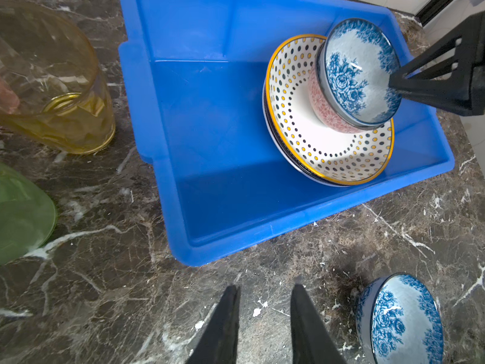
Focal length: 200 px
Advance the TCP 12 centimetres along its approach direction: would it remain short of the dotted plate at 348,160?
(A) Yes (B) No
A
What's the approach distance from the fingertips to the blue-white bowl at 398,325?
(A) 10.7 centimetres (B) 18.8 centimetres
A
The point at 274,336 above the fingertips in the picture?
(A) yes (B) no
B
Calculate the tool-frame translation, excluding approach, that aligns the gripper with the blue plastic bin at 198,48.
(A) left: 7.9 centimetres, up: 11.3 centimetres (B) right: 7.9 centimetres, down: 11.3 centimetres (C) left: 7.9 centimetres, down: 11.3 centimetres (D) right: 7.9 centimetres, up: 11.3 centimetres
A
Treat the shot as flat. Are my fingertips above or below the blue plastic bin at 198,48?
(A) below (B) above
A
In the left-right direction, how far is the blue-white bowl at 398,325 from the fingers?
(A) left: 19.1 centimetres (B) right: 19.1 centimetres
B
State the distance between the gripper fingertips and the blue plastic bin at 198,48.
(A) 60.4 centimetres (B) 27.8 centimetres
B
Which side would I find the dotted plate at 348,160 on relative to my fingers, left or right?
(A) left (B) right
B
